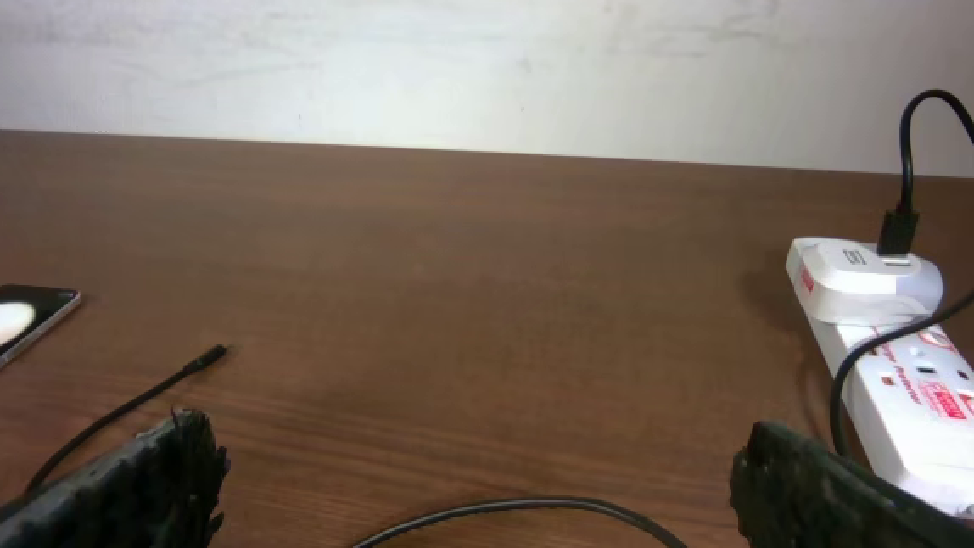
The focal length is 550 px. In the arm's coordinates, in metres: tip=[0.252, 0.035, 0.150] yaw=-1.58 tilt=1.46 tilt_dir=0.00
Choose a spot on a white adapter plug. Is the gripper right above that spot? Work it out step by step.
White adapter plug: at (862, 270)
Spot straight below the gripper: below the image
Offset right in the image ≈ 0.214 m
Offset up in the image ≈ 0.203 m
Image right, in the arm's axes = (cos(yaw), sin(yaw)) = (cos(-1.58), sin(-1.58)) = (-0.009, -1.000)
Image up, in the arm's axes = (-sin(yaw), cos(yaw)) = (1.000, -0.009)
Move = offset right × image right + offset up × image up = 0.214 × (-0.009, -1.000) + 0.203 × (1.000, -0.009) = (0.201, -0.216) m
New position = tip + move = (0.252, 0.035) + (0.201, -0.216) = (0.453, -0.181) m
Length of the move = √(0.201² + (-0.216)²) = 0.295 m
Lined up (within 0.02 m)? 0.295 ≥ 0.02, so no
